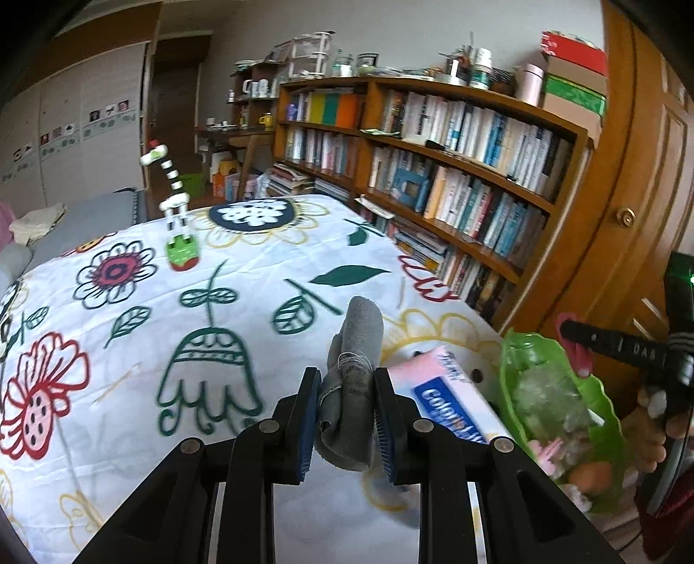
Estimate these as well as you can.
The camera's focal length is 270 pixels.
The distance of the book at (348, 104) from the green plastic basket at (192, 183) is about 203.7 cm.
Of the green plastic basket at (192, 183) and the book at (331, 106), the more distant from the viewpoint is the green plastic basket.
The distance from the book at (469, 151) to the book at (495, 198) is 18.4 cm.
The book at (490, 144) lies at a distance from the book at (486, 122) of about 8.2 cm.
